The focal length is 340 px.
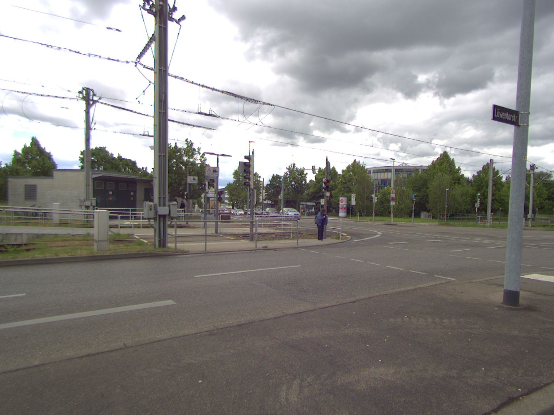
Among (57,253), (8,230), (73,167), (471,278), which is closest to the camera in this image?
(471,278)

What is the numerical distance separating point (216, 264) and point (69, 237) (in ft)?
28.2

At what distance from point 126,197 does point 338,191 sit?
170 ft

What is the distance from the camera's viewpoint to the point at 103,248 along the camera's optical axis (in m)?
9.77

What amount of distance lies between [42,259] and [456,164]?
234ft

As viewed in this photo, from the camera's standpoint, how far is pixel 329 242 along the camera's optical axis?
13.9 metres

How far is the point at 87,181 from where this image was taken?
863 inches

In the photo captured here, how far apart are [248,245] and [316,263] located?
394 centimetres

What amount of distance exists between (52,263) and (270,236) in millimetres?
10190

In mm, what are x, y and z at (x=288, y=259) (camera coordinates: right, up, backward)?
(331, -1421, -9630)

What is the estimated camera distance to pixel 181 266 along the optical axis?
8.12m

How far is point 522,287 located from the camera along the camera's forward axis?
21.6ft

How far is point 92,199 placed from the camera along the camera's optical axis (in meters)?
22.0

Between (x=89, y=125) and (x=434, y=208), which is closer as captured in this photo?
(x=89, y=125)

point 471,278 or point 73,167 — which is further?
point 73,167

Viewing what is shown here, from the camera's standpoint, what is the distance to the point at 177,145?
31334 millimetres

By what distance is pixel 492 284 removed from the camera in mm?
6772

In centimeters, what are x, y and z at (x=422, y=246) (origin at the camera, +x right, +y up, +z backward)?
(581, -151, -1375)

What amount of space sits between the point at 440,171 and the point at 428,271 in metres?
56.8

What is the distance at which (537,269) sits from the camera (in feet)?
28.3

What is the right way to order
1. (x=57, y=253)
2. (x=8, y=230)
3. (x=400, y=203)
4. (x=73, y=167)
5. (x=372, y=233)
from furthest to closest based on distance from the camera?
(x=400, y=203), (x=73, y=167), (x=372, y=233), (x=8, y=230), (x=57, y=253)

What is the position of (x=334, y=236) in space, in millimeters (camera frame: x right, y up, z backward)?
(2905, -1389, -17380)
